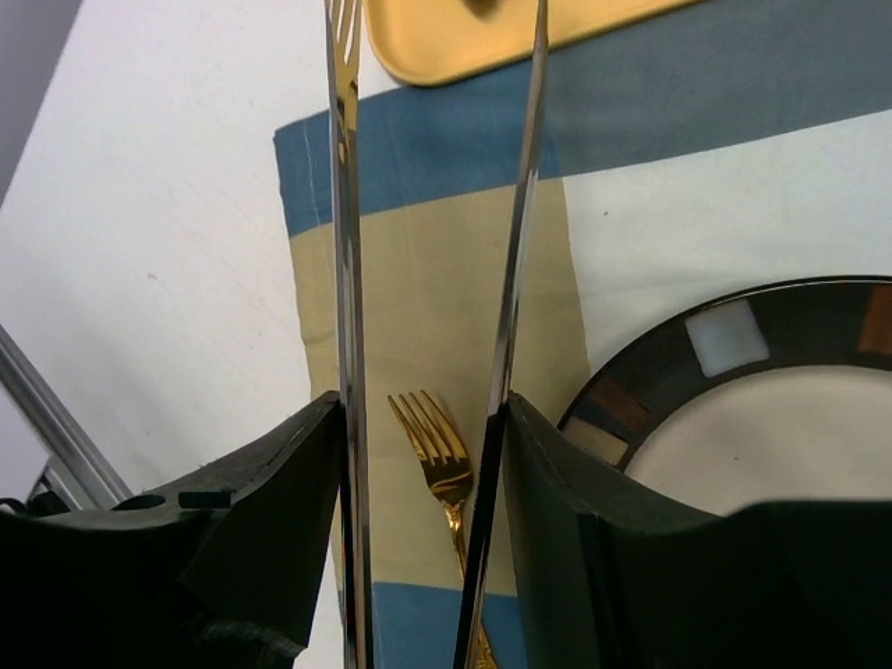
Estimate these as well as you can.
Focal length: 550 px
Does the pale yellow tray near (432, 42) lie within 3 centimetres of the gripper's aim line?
yes

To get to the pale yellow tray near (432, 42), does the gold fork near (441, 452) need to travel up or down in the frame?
up

